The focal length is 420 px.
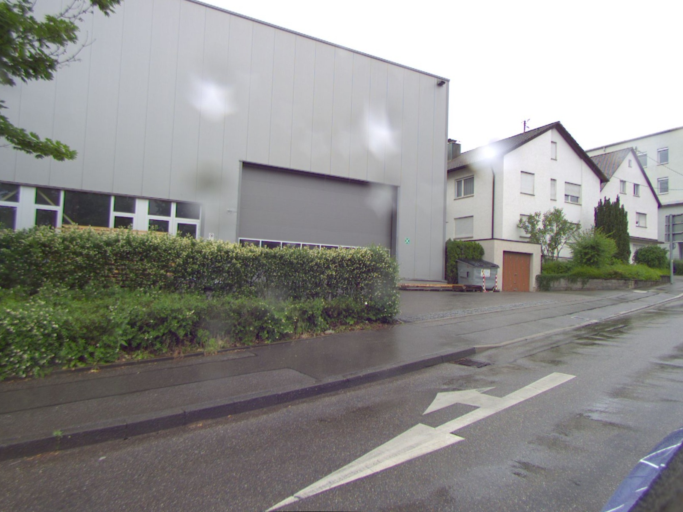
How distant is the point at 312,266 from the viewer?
834 cm

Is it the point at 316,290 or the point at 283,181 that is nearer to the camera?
the point at 316,290

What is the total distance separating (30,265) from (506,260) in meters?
22.3

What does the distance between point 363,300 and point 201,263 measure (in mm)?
3298

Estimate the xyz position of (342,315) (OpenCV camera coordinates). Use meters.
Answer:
(0.01, 1.10, 8.17)

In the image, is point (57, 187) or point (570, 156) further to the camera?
point (570, 156)

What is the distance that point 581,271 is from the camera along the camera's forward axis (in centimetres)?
2333

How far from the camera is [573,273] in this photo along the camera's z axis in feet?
77.8

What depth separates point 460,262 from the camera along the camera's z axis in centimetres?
2260

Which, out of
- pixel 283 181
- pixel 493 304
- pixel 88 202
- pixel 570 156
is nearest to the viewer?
pixel 493 304

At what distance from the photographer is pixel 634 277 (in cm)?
2169

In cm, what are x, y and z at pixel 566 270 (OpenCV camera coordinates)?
(1249, 76, 2457)

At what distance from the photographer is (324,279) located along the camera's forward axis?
8442 millimetres

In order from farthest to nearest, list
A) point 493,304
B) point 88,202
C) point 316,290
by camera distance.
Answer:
point 88,202 → point 493,304 → point 316,290

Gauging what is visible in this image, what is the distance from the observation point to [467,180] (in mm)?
30695

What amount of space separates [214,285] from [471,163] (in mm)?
25156

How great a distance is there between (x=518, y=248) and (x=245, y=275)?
65.1 feet

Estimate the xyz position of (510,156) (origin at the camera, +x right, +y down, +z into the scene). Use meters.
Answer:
(10.67, -6.04, 27.55)

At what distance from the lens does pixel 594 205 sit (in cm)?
3187

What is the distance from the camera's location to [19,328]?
4.79 meters

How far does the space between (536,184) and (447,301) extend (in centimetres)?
1799

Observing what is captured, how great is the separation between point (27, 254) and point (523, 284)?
77.4ft

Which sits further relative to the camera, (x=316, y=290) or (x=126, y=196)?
(x=126, y=196)
